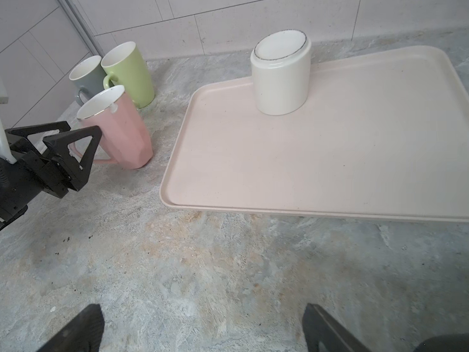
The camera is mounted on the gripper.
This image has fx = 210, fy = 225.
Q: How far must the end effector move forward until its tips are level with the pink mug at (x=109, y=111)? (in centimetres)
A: 25.7 cm
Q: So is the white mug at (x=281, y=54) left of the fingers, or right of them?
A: right
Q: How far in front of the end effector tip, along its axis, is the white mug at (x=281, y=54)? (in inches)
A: 11.8 in
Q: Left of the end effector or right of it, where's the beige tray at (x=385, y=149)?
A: right
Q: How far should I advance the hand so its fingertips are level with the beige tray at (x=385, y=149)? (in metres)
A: 0.204 m
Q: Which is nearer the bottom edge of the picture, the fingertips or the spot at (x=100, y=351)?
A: the spot at (x=100, y=351)
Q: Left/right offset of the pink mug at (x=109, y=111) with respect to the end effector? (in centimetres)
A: left: 13.6 cm
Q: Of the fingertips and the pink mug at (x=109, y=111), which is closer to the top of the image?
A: the pink mug at (x=109, y=111)
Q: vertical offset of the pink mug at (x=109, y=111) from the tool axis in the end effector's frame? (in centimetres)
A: up: 4.7 cm
